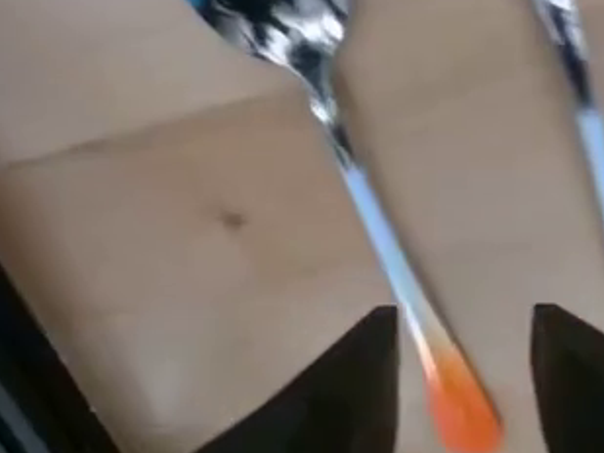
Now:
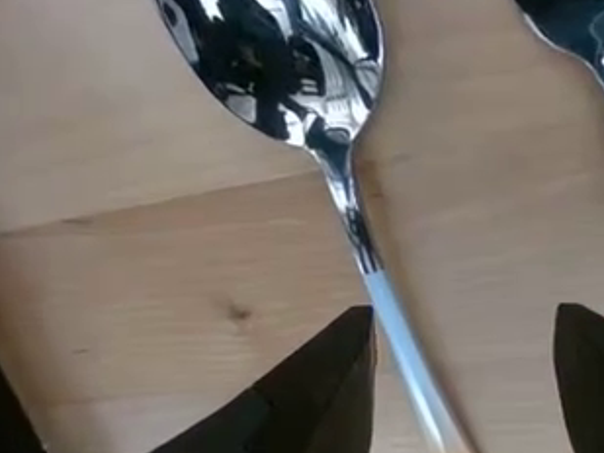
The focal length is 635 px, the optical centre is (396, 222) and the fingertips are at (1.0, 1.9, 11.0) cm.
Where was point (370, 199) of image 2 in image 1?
[345, 106]
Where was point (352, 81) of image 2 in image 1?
[326, 1]
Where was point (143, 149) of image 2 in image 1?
[134, 76]
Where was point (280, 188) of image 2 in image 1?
[265, 102]
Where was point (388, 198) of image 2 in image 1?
[361, 105]
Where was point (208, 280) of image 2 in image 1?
[204, 191]
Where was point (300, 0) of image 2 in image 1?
out of view
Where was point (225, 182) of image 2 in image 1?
[215, 100]
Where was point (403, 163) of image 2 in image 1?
[372, 72]
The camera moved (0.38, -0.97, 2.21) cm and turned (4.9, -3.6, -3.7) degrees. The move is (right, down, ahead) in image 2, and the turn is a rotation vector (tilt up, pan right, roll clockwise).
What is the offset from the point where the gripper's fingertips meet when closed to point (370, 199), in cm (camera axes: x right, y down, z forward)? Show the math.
Match in image 1: (345, 106)
Lens distortion: small
With the camera's turn undone = (345, 106) rotated by (-4.9, 3.6, 3.7) degrees = (391, 160)
Parallax in y = 160 - 199 = -39 px
Pixels from centre = 160 - 222 = -62 px
Depth = (focal length × move down - pixels from centre × move ahead) / parallax = (635 × (-0.97) - (-62) × 2.21) / (-39) = (-615.95 - (-137.02)) / (-39) = -478.93 / (-39) = 12.3 cm
Right of the camera = (x - centre x) × depth / focal length = (370 - 396) × 12.3 / 635 = -0.5 cm
Down from the camera = (y - centre y) × depth / focal length = (199 - 222) × 12.3 / 635 = -0.4 cm
Offset = (right, down, depth) - fingertips = (-0.5, -0.4, 12.3) - (1.0, 1.9, 11.0) = (-1.5, -2.3, 1.3) cm
Between the fingers? no
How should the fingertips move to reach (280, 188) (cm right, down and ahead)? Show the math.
Match in image 1: (265, 102)
Lens distortion: small
With the camera's turn undone = (265, 102) rotated by (-4.9, 3.6, 3.7) degrees = (314, 152)
Parallax in y = 152 - 188 = -36 px
Pixels from centre = 152 - 222 = -70 px
Depth = (focal length × move down - pixels from centre × move ahead) / parallax = (635 × (-0.97) - (-70) × 2.21) / (-36) = (-615.95 - (-154.7)) / (-36) = -461.25 / (-36) = 12.8 cm
Right of the camera = (x - centre x) × depth / focal length = (280 - 396) × 12.8 / 635 = -2.3 cm
Down from the camera = (y - centre y) × depth / focal length = (188 - 222) × 12.8 / 635 = -0.7 cm
Offset = (right, down, depth) - fingertips = (-2.3, -0.7, 12.8) - (1.0, 1.9, 11.0) = (-3.3, -2.6, 1.8) cm
Between the fingers? no
